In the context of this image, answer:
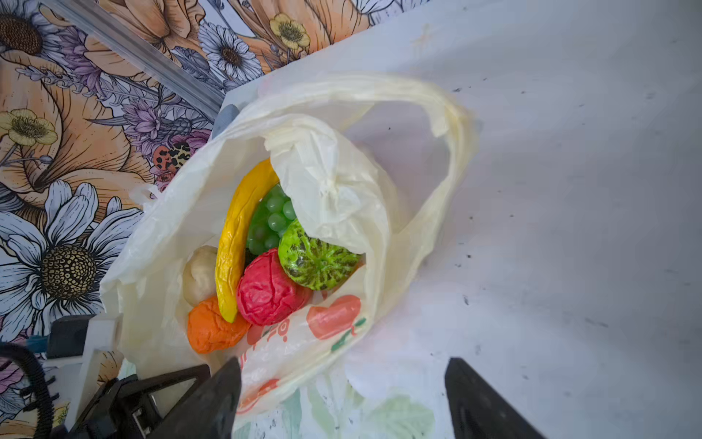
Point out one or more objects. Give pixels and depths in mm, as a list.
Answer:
- white table (569,190): 161 mm
- plastic bag (342,182): 141 mm

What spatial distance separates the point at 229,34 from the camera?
437 mm

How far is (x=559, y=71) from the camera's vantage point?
18.5cm

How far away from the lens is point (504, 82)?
0.680ft

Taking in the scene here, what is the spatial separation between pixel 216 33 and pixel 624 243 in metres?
0.601

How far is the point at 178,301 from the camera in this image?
28.7 centimetres

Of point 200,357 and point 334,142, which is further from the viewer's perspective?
point 200,357

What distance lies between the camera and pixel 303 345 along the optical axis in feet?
0.594

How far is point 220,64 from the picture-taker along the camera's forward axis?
0.521 m

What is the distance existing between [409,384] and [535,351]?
86 mm

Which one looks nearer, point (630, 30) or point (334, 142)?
point (334, 142)

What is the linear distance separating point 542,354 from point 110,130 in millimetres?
766

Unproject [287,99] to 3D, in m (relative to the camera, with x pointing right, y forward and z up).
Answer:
(-0.035, 0.152, 0.077)

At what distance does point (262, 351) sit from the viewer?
0.195 metres

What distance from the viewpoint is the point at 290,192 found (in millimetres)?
165

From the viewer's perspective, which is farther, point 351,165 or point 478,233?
point 478,233

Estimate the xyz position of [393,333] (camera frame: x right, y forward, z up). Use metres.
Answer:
(0.041, 0.203, -0.078)

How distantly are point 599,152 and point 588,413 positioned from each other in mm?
145
